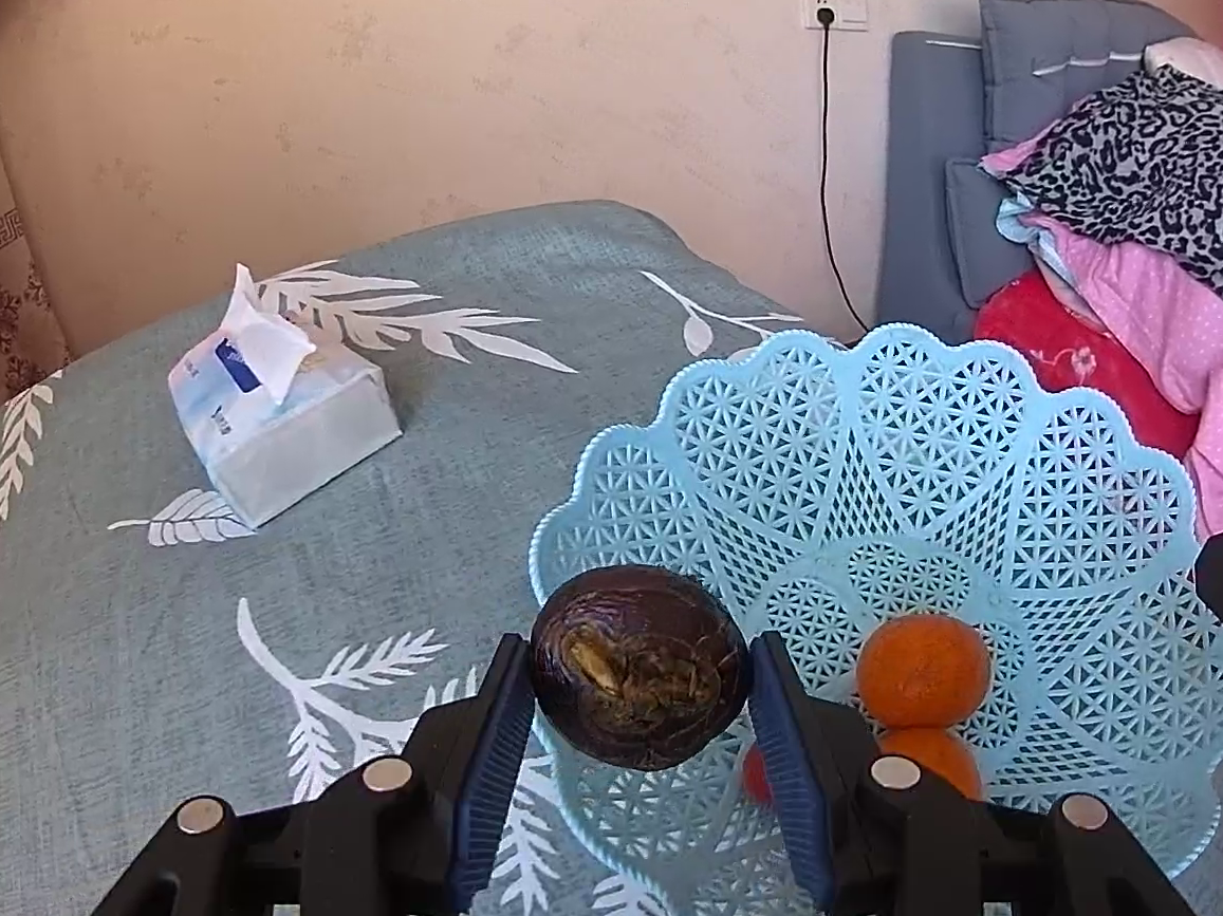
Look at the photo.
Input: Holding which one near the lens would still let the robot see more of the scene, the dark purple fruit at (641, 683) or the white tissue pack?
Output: The dark purple fruit.
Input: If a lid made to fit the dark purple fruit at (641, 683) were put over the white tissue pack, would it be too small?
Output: Yes.
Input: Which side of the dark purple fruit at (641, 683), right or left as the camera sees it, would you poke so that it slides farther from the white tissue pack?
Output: Left.
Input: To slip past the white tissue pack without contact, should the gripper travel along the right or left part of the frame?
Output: Right.
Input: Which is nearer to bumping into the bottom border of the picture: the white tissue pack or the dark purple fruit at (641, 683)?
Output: The dark purple fruit.
